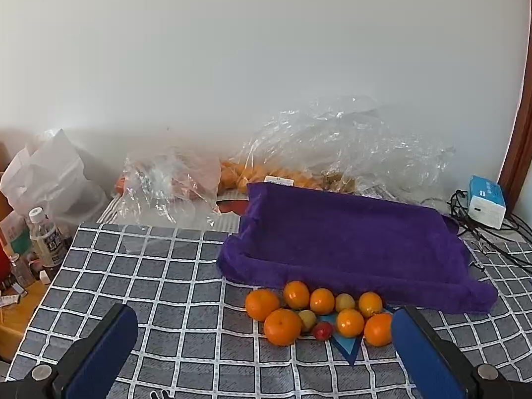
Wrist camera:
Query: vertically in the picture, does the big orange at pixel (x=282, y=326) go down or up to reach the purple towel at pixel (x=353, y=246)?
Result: up
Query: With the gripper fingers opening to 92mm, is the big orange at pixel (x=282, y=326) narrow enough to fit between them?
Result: yep
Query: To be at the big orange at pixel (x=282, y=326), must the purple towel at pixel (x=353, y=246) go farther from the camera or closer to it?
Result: closer
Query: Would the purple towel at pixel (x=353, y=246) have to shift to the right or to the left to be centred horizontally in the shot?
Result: left
